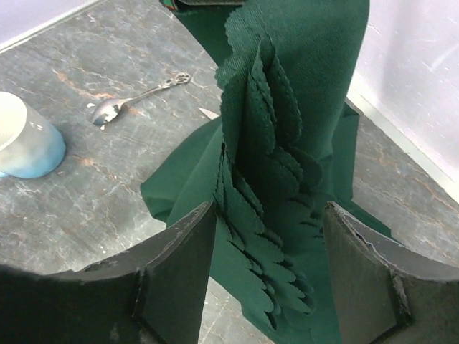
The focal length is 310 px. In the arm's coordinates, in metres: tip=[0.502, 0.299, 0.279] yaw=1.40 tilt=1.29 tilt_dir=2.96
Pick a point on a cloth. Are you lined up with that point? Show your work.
Cloth: pixel (263, 161)
Where the gripper would land if it went straight down: (268, 207)
Error right in the picture ≈ -0.003 m
Error up in the picture ≈ 0.012 m
Picture right, in the arm's axes = (cos(yaw), sin(yaw)) = (cos(1.40), sin(1.40)) = (0.170, 0.985)
Picture up, in the arm's axes = (-sin(yaw), cos(yaw)) = (-0.985, 0.170)
Move = error right · picture right + error up · picture up = -0.003 · (0.170, 0.985) + 0.012 · (-0.985, 0.170) = (-0.012, -0.001) m
Target = tip + move = (0.502, 0.299) + (-0.012, -0.001) = (0.490, 0.298) m
Length of the move = √((-0.012)² + (-0.001)²) = 0.012 m
Lined up (within 0.02 m)? 0.012 < 0.02, so yes
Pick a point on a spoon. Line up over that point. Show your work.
Spoon: pixel (109, 107)
Where the gripper would land if it went straight down: (268, 207)
Error right in the picture ≈ -0.235 m
Error up in the picture ≈ 0.234 m
Picture right, in the arm's axes = (cos(yaw), sin(yaw)) = (cos(1.40), sin(1.40)) = (0.170, 0.985)
Picture up, in the arm's axes = (-sin(yaw), cos(yaw)) = (-0.985, 0.170)
Move = error right · picture right + error up · picture up = -0.235 · (0.170, 0.985) + 0.234 · (-0.985, 0.170) = (-0.270, -0.192) m
Target = tip + move = (0.502, 0.299) + (-0.270, -0.192) = (0.232, 0.107) m
Length of the move = √((-0.270)² + (-0.192)²) = 0.331 m
Lined up before moving (within 0.02 m)? 0.331 ≥ 0.02, so no
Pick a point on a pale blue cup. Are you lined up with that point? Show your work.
Pale blue cup: pixel (16, 142)
Where the gripper would land if it went straight down: (268, 207)
Error right in the picture ≈ -0.290 m
Error up in the picture ≈ 0.132 m
Picture right, in the arm's axes = (cos(yaw), sin(yaw)) = (cos(1.40), sin(1.40)) = (0.170, 0.985)
Picture up, in the arm's axes = (-sin(yaw), cos(yaw)) = (-0.985, 0.170)
Move = error right · picture right + error up · picture up = -0.290 · (0.170, 0.985) + 0.132 · (-0.985, 0.170) = (-0.179, -0.263) m
Target = tip + move = (0.502, 0.299) + (-0.179, -0.263) = (0.323, 0.036) m
Length of the move = √((-0.179)² + (-0.263)²) = 0.318 m
Lined up (within 0.02 m)? 0.318 ≥ 0.02, so no
